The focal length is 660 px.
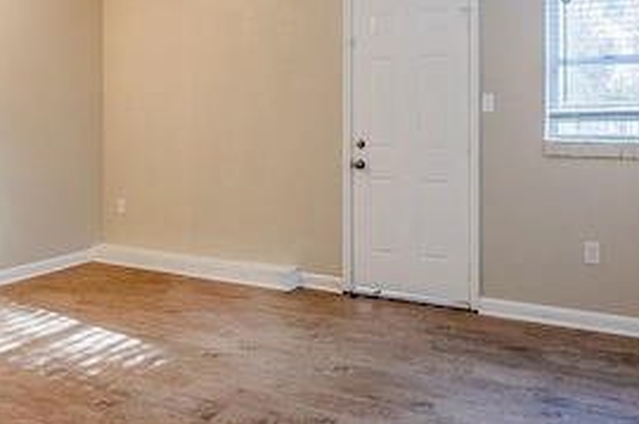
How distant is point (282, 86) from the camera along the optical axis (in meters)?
4.82

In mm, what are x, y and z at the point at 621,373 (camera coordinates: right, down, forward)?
(1468, 758, 3317)

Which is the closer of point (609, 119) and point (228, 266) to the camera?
point (609, 119)

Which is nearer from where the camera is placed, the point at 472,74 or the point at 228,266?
the point at 472,74

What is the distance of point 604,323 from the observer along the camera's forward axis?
12.9 feet

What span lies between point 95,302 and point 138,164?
55.5 inches

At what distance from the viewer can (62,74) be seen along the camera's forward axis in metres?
5.22

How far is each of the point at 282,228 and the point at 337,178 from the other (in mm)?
597

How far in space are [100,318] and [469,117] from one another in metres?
2.61

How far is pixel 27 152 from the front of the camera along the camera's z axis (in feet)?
16.5

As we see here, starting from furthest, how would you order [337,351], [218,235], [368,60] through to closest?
[218,235]
[368,60]
[337,351]

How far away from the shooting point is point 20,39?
4.83m

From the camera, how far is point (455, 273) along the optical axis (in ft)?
14.3

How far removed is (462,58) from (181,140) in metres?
2.39

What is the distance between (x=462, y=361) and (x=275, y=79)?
2.44 metres

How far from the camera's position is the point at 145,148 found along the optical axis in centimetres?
550

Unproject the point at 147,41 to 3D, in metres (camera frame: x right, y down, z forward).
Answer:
(-1.41, -1.42, 5.34)

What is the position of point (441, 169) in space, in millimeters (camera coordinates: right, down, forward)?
(801, -297, 4311)

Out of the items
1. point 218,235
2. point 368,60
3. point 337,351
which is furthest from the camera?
point 218,235

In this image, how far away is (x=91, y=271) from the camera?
5.38 meters

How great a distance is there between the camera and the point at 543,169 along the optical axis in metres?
3.99

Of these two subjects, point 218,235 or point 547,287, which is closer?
point 547,287

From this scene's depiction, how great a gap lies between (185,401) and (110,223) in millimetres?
3078
